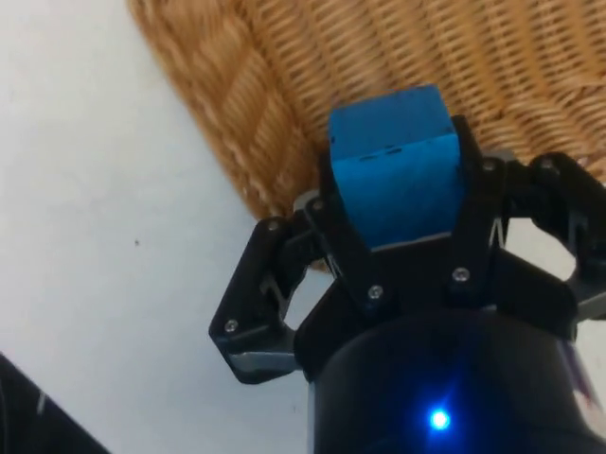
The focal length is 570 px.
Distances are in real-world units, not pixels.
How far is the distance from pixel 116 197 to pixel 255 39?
5.53 inches

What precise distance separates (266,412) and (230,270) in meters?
0.143

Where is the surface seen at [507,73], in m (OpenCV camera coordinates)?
(0.102, -0.083, 0.294)

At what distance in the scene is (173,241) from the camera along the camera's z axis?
38.2cm

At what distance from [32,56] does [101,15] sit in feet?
0.159

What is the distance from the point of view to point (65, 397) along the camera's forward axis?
0.475 metres

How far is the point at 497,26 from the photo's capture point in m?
0.282

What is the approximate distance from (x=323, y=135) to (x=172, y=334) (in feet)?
0.657

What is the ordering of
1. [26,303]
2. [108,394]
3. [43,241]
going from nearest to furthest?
[43,241] < [26,303] < [108,394]

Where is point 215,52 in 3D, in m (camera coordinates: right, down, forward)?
(-0.042, -0.087, 0.271)

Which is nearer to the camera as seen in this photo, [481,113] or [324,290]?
[481,113]

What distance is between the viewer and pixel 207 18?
27.0 centimetres

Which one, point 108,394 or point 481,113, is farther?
point 108,394

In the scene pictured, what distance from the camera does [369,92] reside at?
0.302 m

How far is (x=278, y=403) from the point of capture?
1.512 ft

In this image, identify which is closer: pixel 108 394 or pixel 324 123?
pixel 324 123

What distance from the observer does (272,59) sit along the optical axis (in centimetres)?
29.7

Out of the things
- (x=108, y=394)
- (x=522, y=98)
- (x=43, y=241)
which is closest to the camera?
(x=522, y=98)

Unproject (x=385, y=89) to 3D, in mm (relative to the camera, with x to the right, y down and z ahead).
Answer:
(42, -77, 301)

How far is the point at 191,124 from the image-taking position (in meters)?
0.335

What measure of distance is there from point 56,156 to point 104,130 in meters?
0.038

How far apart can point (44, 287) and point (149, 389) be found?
4.60 inches

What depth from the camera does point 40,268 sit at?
15.80 inches
